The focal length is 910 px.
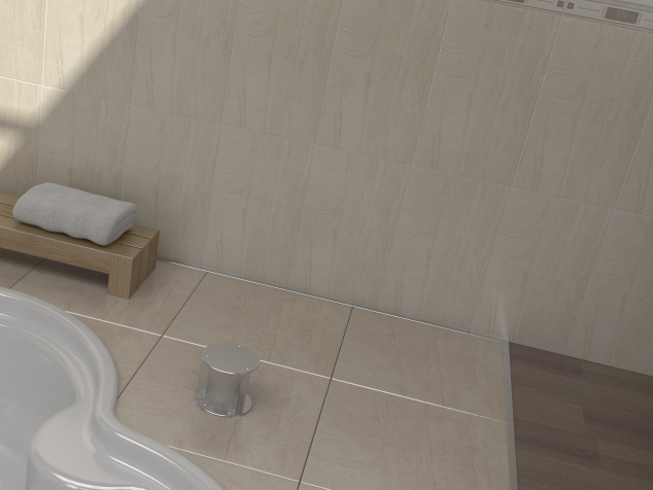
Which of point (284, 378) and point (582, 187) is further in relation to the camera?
point (582, 187)

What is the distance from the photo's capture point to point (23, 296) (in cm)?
260

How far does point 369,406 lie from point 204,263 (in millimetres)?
877

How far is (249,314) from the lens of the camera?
2.82m

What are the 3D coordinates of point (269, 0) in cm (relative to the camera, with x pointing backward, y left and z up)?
(-272, 17, 72)

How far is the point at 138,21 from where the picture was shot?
110 inches

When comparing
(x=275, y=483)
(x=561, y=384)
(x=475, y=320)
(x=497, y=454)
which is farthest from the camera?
(x=475, y=320)

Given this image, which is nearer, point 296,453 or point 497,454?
point 296,453

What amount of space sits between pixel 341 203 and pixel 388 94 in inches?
14.6

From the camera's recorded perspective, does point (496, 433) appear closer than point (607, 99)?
Yes

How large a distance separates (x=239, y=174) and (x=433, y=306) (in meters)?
0.76

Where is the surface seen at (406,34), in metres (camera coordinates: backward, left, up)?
(-2.70, -0.23, 0.61)

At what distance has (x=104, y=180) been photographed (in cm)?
300

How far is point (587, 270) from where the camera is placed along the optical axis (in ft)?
9.41

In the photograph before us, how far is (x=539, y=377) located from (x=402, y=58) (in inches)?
40.8

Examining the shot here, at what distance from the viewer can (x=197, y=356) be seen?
8.27 feet

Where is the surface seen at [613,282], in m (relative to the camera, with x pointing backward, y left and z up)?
(-2.87, -0.87, -0.12)

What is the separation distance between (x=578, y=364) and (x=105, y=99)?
5.64 feet

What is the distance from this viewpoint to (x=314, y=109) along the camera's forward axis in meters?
2.82

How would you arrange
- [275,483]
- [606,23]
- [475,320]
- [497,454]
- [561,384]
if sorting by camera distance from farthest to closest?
1. [475,320]
2. [561,384]
3. [606,23]
4. [497,454]
5. [275,483]

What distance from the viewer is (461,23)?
267 centimetres

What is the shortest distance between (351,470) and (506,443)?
0.48 meters

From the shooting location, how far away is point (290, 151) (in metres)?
2.87
